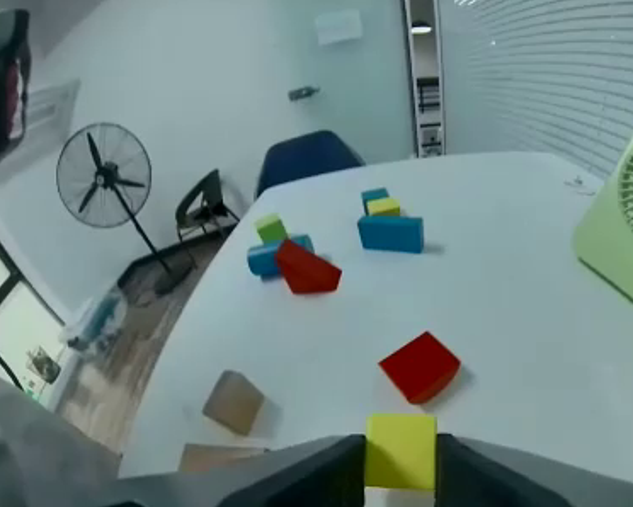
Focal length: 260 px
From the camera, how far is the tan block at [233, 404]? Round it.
14 cm
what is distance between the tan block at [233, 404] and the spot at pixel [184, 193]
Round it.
284 cm
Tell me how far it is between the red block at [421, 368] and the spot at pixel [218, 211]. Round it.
251 cm
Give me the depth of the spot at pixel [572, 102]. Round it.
31 cm
